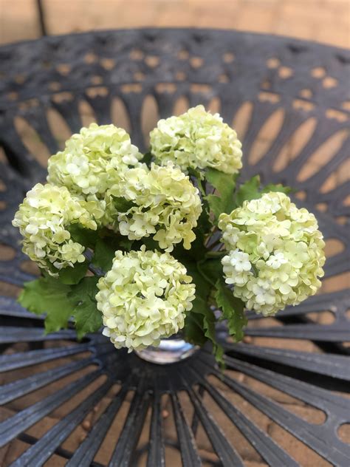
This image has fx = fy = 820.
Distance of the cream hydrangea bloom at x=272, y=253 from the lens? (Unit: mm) About 598mm.
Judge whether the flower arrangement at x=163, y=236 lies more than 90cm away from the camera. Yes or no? No.
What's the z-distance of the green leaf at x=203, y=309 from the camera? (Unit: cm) That's 66.3cm.
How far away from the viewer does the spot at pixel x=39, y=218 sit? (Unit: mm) It's 591mm away.
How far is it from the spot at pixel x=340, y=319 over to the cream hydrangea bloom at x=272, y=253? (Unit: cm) Best guess: 22.7cm.
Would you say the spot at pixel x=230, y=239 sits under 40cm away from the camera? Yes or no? No.
